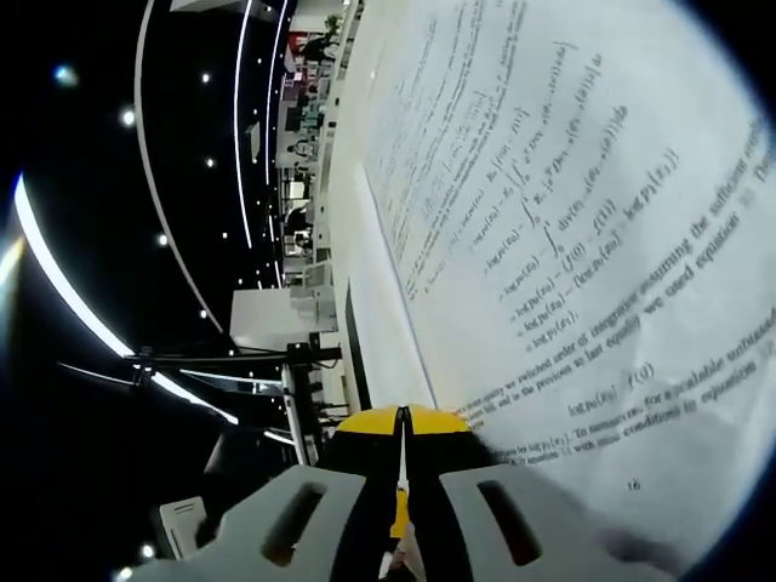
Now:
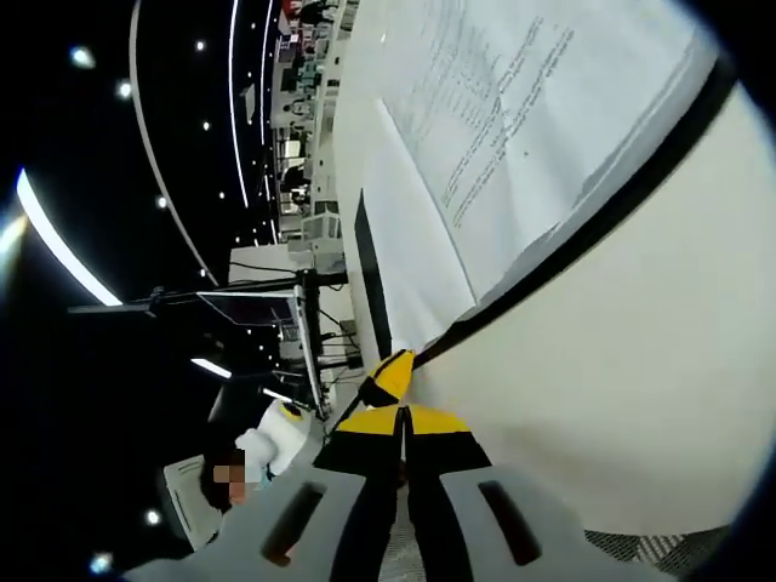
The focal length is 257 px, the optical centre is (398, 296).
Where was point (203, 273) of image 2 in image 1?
[204, 314]
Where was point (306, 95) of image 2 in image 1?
[309, 135]
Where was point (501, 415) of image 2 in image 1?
out of view
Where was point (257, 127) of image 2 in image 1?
[262, 167]
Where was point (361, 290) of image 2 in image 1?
[354, 386]
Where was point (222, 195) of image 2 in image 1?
[225, 235]
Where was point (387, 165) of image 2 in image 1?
[370, 273]
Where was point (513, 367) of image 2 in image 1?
out of view
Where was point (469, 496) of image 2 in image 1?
on the gripper
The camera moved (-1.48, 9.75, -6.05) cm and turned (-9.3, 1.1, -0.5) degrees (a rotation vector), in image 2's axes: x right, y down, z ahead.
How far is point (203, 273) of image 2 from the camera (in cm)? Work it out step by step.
Same point in image 1: (204, 314)
Lens distortion: too large to triangulate
Estimated depth ≈ 314.0 cm
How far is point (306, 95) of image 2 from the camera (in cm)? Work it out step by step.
Same point in image 1: (309, 135)
Lens distortion: too large to triangulate
Estimated depth ≈ 404.2 cm
